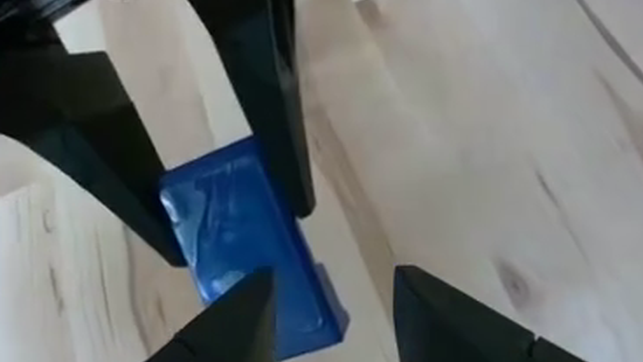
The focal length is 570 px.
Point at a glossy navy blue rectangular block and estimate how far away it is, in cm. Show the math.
Position in the image: (240, 236)
Edges: (196, 286), (301, 233)
Size in the image = √((301 - 196)² + (286 - 233)²) = 118 px
Actual size ≈ 3.3 cm
Depth = focal length · actual size / size in the image = 570 · 3.3 / 118 = 15.9 cm
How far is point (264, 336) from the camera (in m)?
0.08
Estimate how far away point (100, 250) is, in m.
0.26
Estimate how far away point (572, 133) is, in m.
0.22
